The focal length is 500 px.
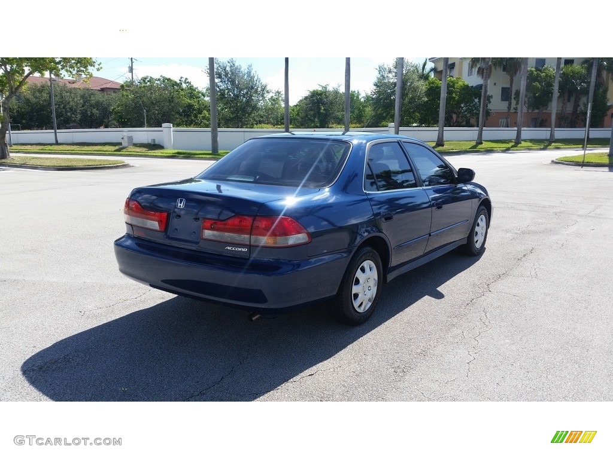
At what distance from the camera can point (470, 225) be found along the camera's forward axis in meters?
6.20

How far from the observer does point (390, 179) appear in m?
4.72

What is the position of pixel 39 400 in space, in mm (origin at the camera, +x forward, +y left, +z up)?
(3055, 1622, -1041)

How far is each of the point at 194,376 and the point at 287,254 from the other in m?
1.03

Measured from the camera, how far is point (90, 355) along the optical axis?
365 cm

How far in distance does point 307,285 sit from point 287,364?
1.90 feet

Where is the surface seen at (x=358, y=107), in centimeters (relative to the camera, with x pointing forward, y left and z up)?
(7569, -779, 1832)

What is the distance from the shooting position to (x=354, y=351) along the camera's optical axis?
380 cm

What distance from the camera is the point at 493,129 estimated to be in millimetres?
48500

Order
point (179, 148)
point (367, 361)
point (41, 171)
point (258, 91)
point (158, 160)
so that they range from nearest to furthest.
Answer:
1. point (367, 361)
2. point (41, 171)
3. point (158, 160)
4. point (179, 148)
5. point (258, 91)

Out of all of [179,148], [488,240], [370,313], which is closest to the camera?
[370,313]

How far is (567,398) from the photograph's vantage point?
318cm

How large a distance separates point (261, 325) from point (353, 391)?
1.24 meters

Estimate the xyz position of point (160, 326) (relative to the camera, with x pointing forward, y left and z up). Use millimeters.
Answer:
(4191, 1219, -805)

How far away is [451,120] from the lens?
5647 cm

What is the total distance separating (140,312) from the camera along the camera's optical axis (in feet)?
14.8

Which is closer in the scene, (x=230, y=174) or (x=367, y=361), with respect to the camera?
(x=367, y=361)

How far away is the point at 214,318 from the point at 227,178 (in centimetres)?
122

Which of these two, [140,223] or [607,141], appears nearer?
[140,223]

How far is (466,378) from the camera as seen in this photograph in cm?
341

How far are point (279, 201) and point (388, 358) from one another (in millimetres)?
1396

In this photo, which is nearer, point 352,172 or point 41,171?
point 352,172

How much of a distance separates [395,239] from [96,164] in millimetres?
20344
